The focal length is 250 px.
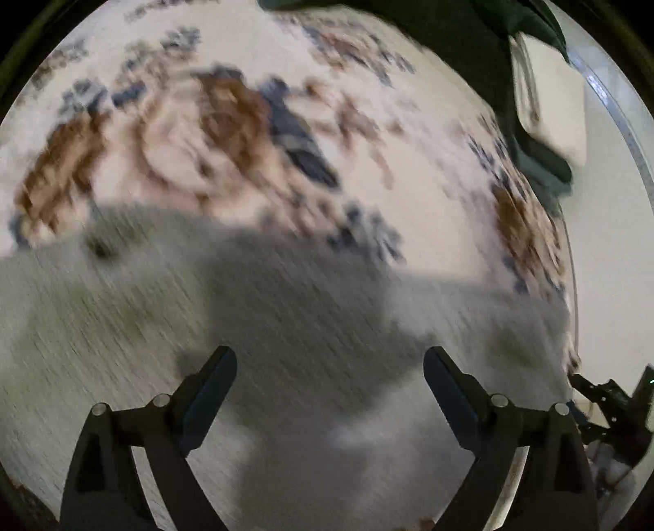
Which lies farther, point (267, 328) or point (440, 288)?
point (440, 288)

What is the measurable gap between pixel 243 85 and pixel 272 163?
0.115m

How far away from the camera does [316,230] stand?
19.3 centimetres

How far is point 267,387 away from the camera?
0.529ft

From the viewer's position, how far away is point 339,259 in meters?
0.193

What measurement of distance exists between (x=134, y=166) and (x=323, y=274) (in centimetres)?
19.3

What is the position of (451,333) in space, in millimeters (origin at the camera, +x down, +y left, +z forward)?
(52, -114, 207)

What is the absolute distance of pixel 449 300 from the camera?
0.702 ft

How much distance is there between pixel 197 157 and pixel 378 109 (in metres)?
0.207

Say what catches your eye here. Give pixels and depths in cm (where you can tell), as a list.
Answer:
- floral blanket (254,123): 19.3 cm
- white pillow (552,110)
- pale wall (609,245)

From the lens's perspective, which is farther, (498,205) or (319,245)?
(498,205)

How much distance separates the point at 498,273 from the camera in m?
0.250

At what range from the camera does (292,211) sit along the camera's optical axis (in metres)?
0.190

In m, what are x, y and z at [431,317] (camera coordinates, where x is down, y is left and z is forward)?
(0.036, -0.090, 0.205)

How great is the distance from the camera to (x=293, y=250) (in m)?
0.183

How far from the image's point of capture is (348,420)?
0.170 meters

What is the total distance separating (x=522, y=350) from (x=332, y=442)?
0.262m

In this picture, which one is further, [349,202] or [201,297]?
[349,202]
